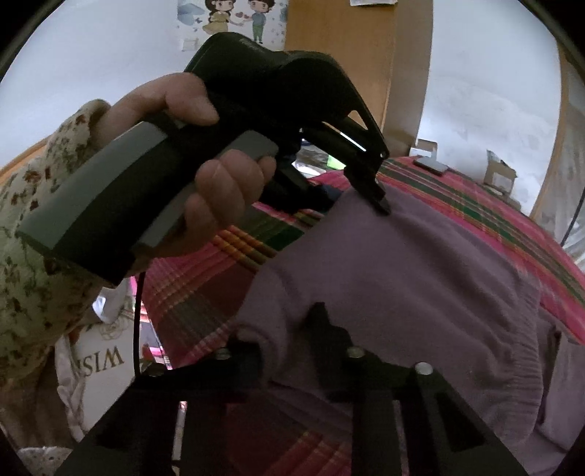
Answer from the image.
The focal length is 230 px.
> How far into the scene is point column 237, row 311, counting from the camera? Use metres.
0.137 m
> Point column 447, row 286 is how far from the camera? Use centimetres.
12.5 cm
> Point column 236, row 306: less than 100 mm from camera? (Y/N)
N
